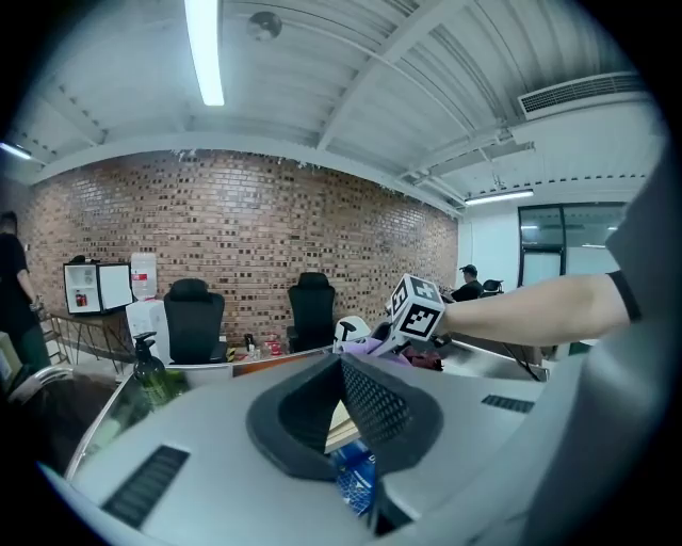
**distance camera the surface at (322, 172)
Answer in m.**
Roughly 2.205 m.

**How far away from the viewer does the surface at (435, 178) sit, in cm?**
It's about 297.7 cm away.

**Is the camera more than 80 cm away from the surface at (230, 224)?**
yes

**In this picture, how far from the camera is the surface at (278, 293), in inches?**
Estimated at 77.7 in.

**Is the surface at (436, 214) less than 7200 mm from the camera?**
yes

